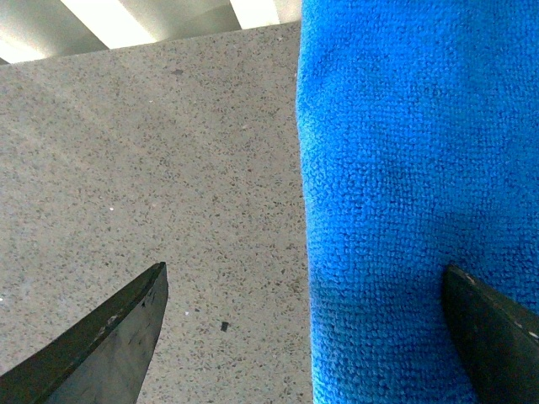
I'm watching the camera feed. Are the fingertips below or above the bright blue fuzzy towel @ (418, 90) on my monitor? The fingertips appear below the bright blue fuzzy towel @ (418, 90) in the camera image.
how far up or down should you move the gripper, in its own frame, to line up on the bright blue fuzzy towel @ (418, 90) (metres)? Go 0.05 metres up.
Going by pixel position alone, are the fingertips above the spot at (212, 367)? Yes.
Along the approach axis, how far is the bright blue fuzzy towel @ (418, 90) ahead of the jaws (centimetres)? 4 centimetres from the fingertips.
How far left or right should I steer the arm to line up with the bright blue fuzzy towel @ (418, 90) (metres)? Looks like 0.04 metres to the right.
